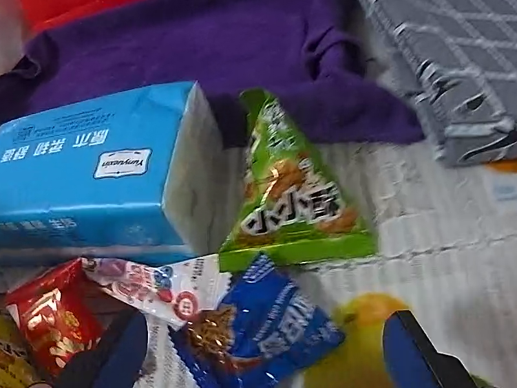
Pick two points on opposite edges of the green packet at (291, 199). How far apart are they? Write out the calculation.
Physical size ~ 7.1 cm
Edge pixels: (280, 106), (299, 263)
Size in the image = sqrt((299 - 280)**2 + (263 - 106)**2) = 158 px
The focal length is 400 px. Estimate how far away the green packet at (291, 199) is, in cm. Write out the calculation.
Distance from the camera = focal length * physical size / size in the image = 400 * 7.1 / 158 = 18.0 cm
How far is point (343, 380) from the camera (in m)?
0.151
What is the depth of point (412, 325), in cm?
9.6
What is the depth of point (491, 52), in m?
0.219
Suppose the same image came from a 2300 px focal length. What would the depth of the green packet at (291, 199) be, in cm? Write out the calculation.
Distance from the camera = focal length * physical size / size in the image = 2300 * 7.1 / 158 = 103.4 cm
